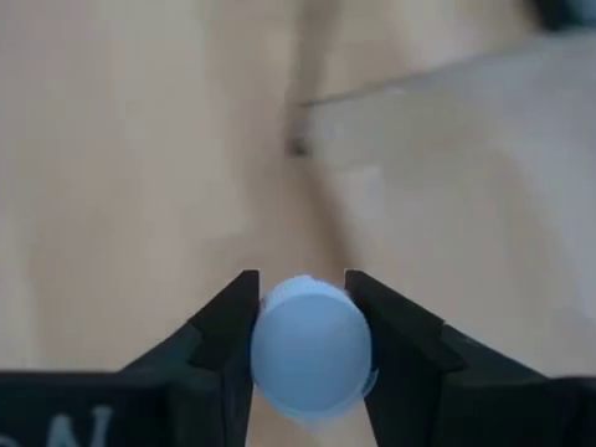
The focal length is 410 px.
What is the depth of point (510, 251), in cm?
20.8
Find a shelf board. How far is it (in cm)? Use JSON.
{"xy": [489, 148], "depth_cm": 22.2}
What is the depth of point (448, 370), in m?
0.060
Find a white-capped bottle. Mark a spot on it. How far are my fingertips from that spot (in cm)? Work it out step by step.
Where the fingertips would meet: at (302, 291), depth ≈ 10.9 cm
White-capped bottle: at (311, 348), depth ≈ 8.3 cm
Ahead = object depth - fingertip depth = 8.3 - 10.9 = -2.6 cm
Right of the fingertips ≈ -0.1 cm
Down from the fingertips ≈ 0.7 cm
Straight-line distance = √(ahead² + right² + down²) = √((-2.6)² + (-0.1)² + 0.7²) = 2.7 cm
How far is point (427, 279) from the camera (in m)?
0.204
